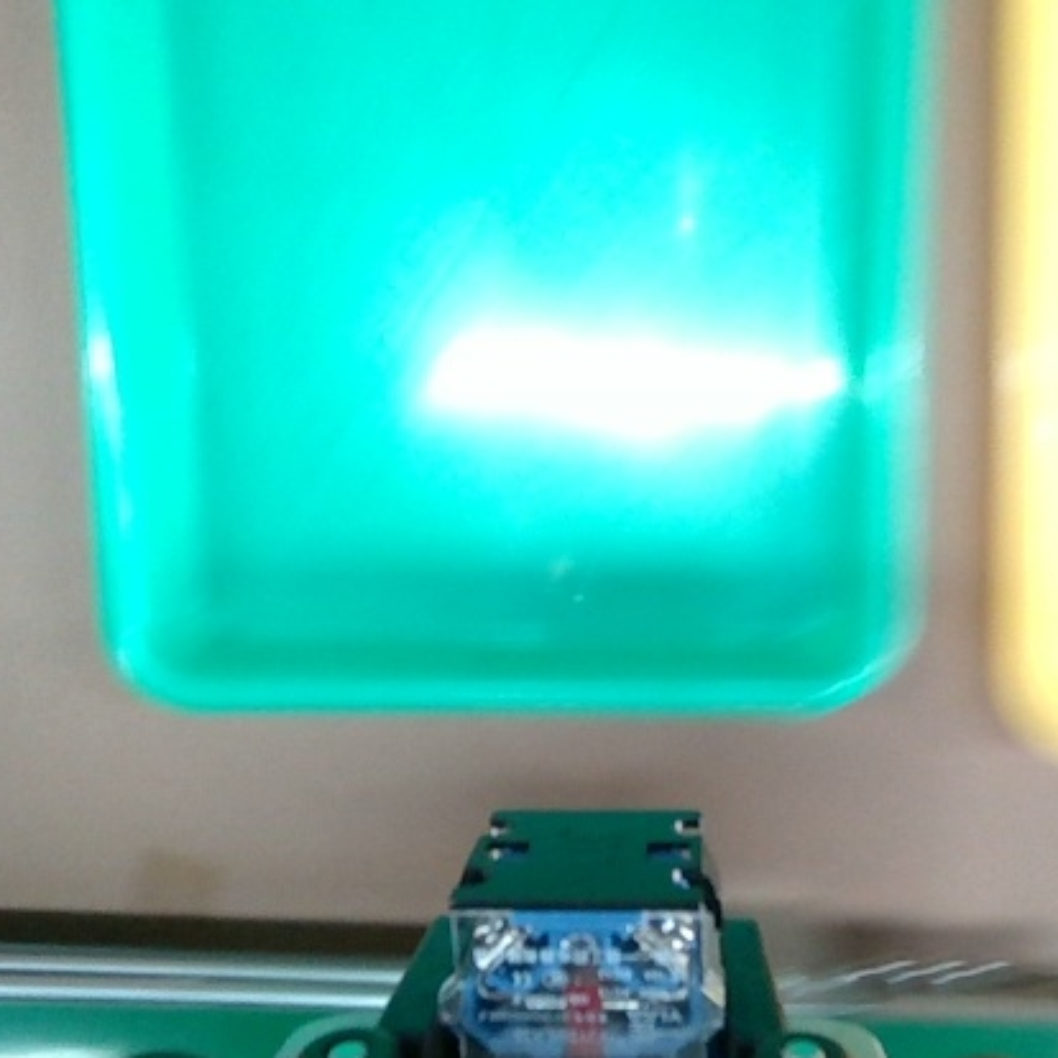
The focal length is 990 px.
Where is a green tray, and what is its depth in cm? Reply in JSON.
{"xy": [504, 313], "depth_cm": 32.3}
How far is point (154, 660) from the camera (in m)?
0.319
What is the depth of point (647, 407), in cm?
32.8
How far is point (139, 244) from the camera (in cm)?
30.8
